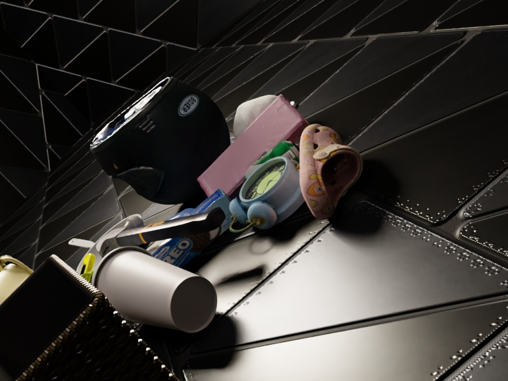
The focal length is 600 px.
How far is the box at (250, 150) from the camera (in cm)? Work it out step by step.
Opposite edges: (294, 107), (207, 195)
Physical size parallel to the image plane ≈ 23.5 cm
Size in the image = √((294 - 207)² + (195 - 107)²) = 124 px
Depth = focal length · physical size / size in the image = 600 · 23.5 / 124 = 113.7 cm
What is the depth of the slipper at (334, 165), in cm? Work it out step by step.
Opposite edges: (325, 126), (325, 219)
Physical size parallel to the image plane ≈ 13.7 cm
Size in the image = 219 - 126 = 93 px
Depth = focal length · physical size / size in the image = 600 · 13.7 / 93 = 88.4 cm
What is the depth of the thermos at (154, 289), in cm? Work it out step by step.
Opposite edges: (96, 265), (213, 318)
Physical size parallel to the image plane ≈ 20.0 cm
Size in the image = √((213 - 96)² + (318 - 265)²) = 128 px
Depth = focal length · physical size / size in the image = 600 · 20.0 / 128 = 93.8 cm
